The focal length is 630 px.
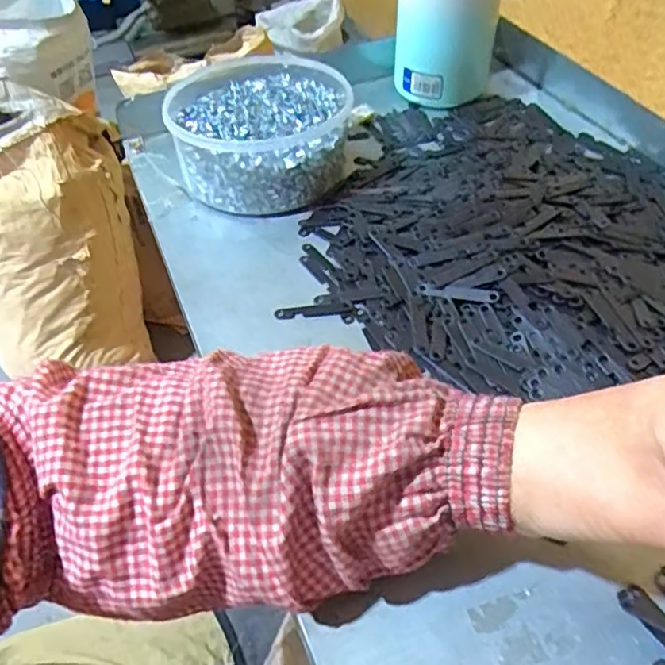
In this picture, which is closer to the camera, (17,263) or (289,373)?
(289,373)

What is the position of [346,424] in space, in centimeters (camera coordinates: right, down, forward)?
(0.5, 3.7, 25.4)

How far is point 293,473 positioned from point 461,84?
477 millimetres

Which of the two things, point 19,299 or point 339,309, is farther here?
point 19,299

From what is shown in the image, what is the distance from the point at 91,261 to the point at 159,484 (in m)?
1.069

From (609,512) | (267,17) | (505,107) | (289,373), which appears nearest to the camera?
(609,512)

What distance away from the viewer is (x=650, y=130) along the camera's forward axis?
0.540 meters

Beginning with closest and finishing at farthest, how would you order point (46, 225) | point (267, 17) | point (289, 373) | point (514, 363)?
point (289, 373) → point (514, 363) → point (46, 225) → point (267, 17)

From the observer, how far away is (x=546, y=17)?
1628mm

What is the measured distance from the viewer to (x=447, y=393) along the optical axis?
275 millimetres

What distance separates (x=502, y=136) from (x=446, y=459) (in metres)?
0.401

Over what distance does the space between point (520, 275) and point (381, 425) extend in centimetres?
20.2

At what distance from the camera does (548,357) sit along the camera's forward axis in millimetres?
377

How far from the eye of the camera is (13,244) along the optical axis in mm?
1099

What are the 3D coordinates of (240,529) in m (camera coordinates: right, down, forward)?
(-0.038, 0.082, 0.262)

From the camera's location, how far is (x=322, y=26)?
237.4cm

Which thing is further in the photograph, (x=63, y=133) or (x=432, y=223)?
(x=63, y=133)

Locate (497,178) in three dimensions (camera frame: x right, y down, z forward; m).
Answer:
(0.129, -0.121, 0.498)

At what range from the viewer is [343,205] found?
0.498 meters

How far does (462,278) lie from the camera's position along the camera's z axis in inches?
16.54

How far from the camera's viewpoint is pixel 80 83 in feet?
4.810

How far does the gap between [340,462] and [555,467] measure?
0.261ft

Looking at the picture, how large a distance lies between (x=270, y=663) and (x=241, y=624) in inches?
1.87
